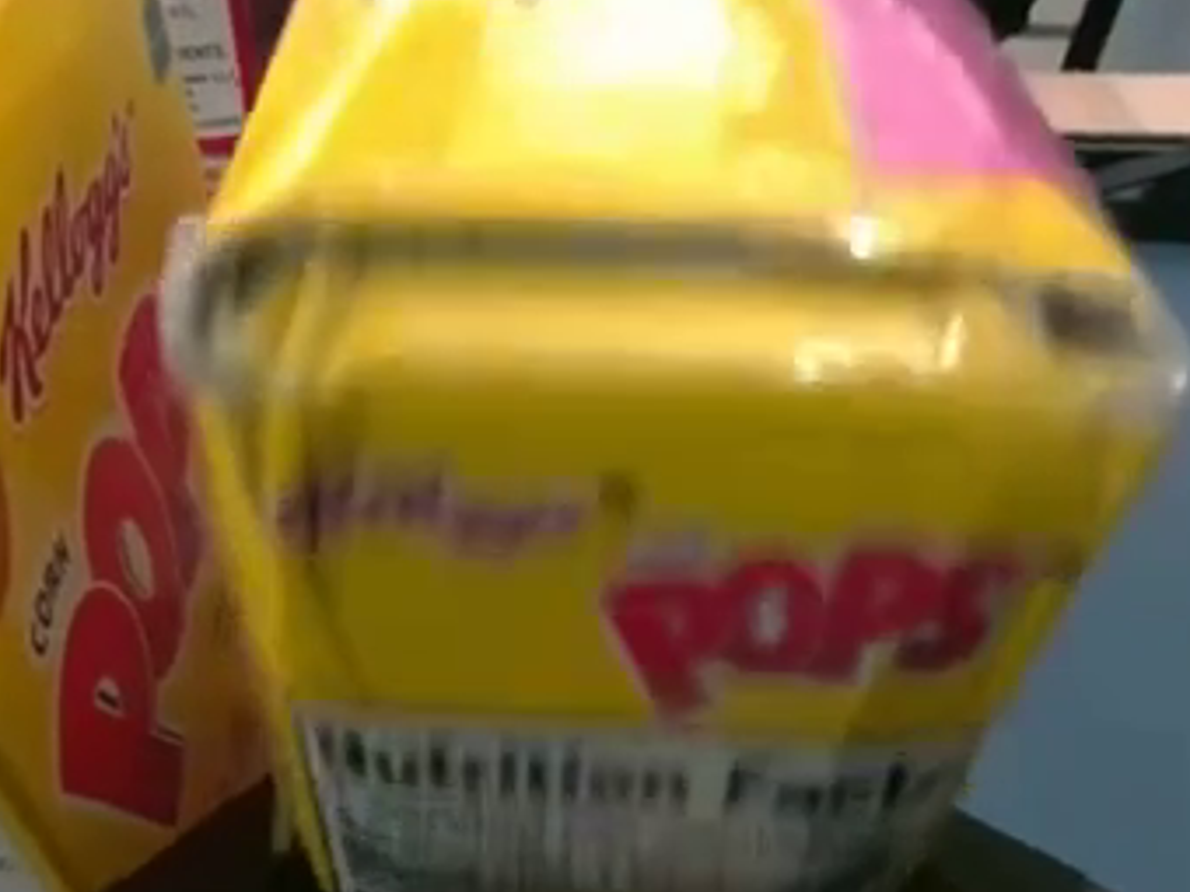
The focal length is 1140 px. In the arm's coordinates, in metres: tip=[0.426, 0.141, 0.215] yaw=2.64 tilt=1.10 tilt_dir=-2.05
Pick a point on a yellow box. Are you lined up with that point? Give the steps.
Yellow box: pixel (687, 610)
Spot straight below the gripper: (573, 782)
Error right in the picture ≈ 0.002 m
Error up in the picture ≈ -0.027 m (as if seen from straight overhead; perspective puts the point's pixel above the landing spot)
Picture right, in the arm's axes = (cos(yaw), sin(yaw)) = (cos(2.64), sin(2.64)) = (-0.877, 0.481)
Picture up, in the arm's axes = (-sin(yaw), cos(yaw)) = (-0.481, -0.877)
Move = error right · picture right + error up · picture up = 0.002 · (-0.877, 0.481) + (-0.027) · (-0.481, -0.877) = (0.011, 0.025) m
New position = tip + move = (0.426, 0.141) + (0.011, 0.025) = (0.437, 0.166) m
Distance to move = √(0.011² + 0.025²) = 0.027 m
Lined up (within 0.02 m)? 0.027 ≥ 0.02, so no
